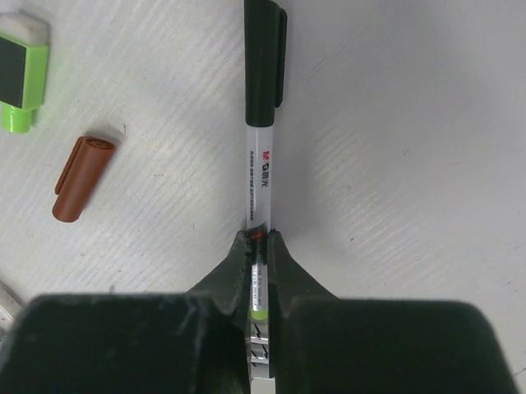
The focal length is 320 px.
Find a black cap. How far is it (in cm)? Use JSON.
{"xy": [265, 20], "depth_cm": 10.4}
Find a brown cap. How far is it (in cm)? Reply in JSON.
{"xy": [90, 156], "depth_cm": 12.3}
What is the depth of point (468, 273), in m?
0.161
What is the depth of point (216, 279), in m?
0.088
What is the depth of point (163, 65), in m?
0.117
